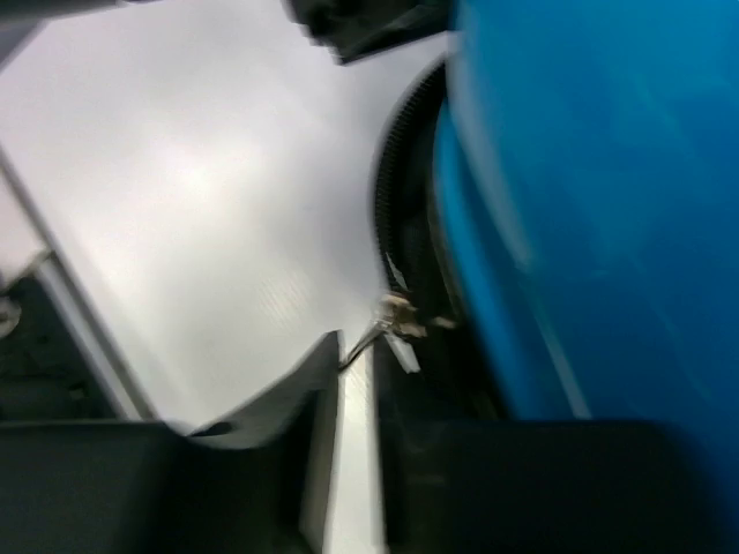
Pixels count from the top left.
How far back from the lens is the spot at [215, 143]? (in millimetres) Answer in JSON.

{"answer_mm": 304}

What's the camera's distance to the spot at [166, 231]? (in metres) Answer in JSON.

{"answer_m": 0.307}

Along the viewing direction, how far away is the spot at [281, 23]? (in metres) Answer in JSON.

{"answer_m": 0.300}

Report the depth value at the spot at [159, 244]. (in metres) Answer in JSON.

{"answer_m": 0.307}

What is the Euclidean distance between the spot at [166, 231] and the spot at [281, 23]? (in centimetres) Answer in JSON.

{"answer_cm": 15.8}

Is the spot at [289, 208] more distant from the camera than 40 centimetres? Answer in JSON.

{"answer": false}

